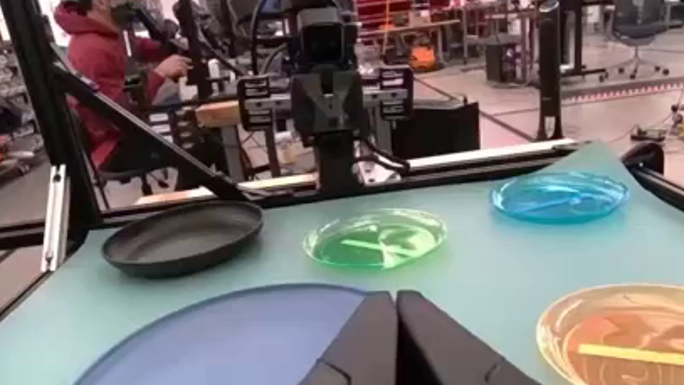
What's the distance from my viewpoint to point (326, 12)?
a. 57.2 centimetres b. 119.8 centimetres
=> a.
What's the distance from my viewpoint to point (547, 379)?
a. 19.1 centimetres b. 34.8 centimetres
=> b.
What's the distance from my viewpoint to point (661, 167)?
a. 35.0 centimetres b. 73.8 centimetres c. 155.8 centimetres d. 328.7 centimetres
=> b.
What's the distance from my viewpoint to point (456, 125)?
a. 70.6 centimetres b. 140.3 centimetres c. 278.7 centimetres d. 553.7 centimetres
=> c.
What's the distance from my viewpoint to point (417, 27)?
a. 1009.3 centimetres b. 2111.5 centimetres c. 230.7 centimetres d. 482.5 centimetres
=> d.
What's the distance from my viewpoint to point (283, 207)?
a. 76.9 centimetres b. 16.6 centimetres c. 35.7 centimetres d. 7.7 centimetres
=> a.
